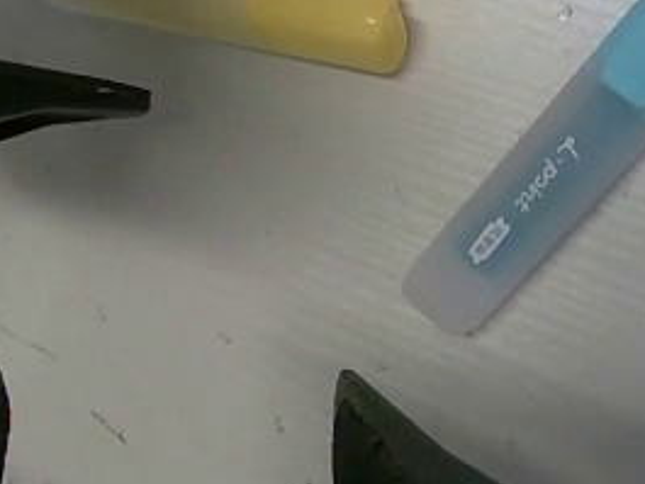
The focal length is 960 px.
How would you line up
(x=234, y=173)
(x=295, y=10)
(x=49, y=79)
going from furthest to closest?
(x=234, y=173), (x=295, y=10), (x=49, y=79)

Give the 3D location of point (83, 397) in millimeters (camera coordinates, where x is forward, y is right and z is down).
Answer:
(320, -83, 54)

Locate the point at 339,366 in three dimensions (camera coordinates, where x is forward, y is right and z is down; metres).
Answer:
(0.281, 0.004, 0.037)

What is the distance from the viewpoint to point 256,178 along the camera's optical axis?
283 mm

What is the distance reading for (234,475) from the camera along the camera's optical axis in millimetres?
301

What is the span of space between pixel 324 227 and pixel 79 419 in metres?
0.117

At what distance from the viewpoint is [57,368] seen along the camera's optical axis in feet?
1.061

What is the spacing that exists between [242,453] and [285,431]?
1.8 centimetres

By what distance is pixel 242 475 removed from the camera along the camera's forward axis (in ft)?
0.983

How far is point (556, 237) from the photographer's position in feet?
0.804

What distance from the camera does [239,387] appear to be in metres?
0.296

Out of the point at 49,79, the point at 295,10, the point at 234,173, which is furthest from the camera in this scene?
the point at 234,173

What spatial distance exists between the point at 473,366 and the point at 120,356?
11.7 cm

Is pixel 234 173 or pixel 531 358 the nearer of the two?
pixel 531 358

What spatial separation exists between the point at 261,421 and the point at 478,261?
3.54 inches

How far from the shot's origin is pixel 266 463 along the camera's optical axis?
0.296 meters

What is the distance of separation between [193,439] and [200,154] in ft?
0.302

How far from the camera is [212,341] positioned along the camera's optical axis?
0.976 feet

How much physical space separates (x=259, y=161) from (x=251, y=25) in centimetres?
4.2

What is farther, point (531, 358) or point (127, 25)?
point (127, 25)

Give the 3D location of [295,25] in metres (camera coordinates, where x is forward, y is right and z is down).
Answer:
(0.254, -0.008, -0.057)

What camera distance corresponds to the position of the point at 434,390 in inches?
10.67
